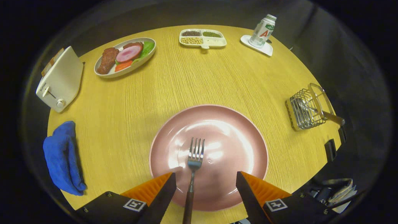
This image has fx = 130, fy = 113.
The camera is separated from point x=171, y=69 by 292 millimetres.
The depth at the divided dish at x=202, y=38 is 363 millimetres.
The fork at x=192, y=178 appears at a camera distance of 173 millimetres.
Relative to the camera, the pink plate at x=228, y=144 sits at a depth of 208 millimetres.
